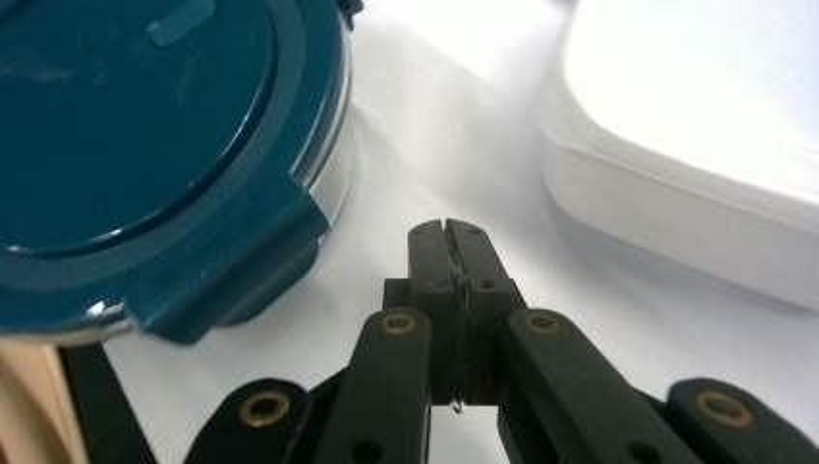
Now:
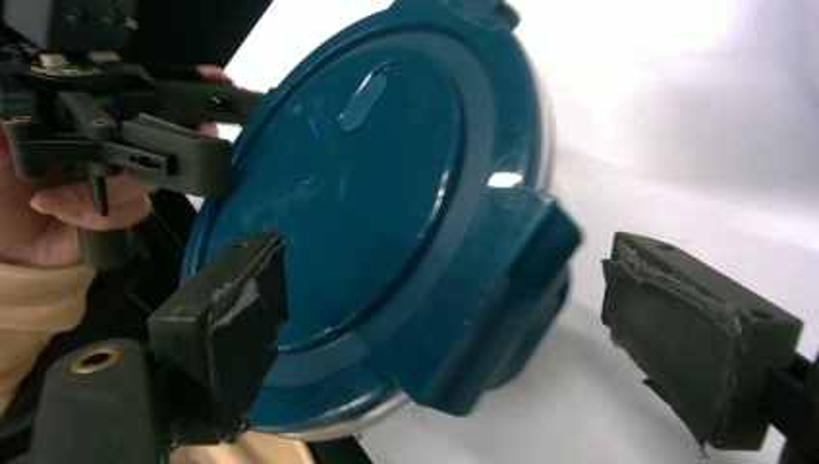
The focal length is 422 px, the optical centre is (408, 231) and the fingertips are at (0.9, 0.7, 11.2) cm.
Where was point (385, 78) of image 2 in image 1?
[214, 3]
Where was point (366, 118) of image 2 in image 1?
[181, 38]
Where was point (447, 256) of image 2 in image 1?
[210, 209]
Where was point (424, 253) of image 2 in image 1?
[192, 200]
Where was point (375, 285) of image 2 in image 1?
[133, 213]
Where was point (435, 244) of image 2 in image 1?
[205, 195]
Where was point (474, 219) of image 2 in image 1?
[242, 187]
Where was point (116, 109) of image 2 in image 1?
out of view
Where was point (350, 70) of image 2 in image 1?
out of view
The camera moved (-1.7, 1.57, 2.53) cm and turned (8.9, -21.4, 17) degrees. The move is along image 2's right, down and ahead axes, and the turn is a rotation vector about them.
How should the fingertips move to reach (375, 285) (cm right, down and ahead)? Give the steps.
In image 1: (133, 213)
Lens distortion: too large to triangulate
Depth: about 10.6 cm
Right of the camera = (x - centre x) * depth / focal length = (375 - 408) * 10.6 / 422 = -0.8 cm
Down from the camera = (y - centre y) * depth / focal length = (285 - 231) * 10.6 / 422 = 1.4 cm
From the fingertips = (right, down, depth) - fingertips = (-0.8, 1.4, 10.6) - (0.9, 0.7, 11.2) = (-1.7, 0.7, -0.6) cm
Between the fingers? yes
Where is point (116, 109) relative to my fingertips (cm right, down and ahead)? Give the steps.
In image 1: out of view, so can't triangulate
Depth: about 19.4 cm
Right of the camera: about -13.6 cm
Down from the camera: about -5.7 cm
From the fingertips = (right, down, depth) - fingertips = (-13.6, -5.7, 19.4) - (0.9, 0.7, 11.2) = (-14.5, -6.4, 8.2) cm
Between the fingers? no
